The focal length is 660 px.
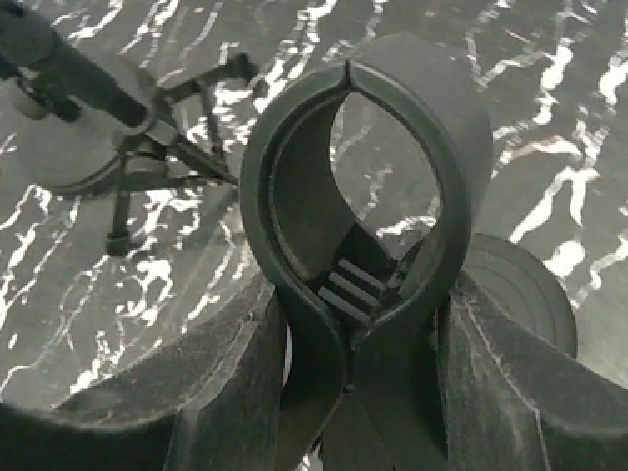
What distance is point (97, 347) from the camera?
44.0cm

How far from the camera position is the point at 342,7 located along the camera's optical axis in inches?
17.61

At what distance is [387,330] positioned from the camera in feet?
0.411

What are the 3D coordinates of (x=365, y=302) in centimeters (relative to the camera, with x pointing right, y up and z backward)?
(1.1, -1.3, -13.3)

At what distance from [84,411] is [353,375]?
0.221 feet

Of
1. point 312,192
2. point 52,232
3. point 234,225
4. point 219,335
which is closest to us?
point 219,335

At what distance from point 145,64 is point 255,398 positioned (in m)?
0.446

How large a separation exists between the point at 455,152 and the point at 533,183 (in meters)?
0.275

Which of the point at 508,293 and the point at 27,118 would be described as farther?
the point at 27,118

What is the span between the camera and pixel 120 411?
0.232 ft

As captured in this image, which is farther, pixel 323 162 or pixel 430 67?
pixel 323 162

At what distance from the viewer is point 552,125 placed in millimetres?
365

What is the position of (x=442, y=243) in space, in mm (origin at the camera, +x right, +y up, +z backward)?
(23, -1, -114)

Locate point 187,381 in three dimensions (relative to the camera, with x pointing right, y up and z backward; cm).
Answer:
(-1.5, -1.8, -8.4)

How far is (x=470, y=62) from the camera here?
0.397m

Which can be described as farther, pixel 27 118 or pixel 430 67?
pixel 27 118

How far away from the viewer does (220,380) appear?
8.4 cm

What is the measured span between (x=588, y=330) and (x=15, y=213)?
408 millimetres

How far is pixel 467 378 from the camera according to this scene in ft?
0.320

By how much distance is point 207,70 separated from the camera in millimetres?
468

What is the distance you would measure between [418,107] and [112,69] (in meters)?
0.441

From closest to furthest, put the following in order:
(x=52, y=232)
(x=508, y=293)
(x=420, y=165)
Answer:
(x=508, y=293) → (x=420, y=165) → (x=52, y=232)

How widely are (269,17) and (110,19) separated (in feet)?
0.478
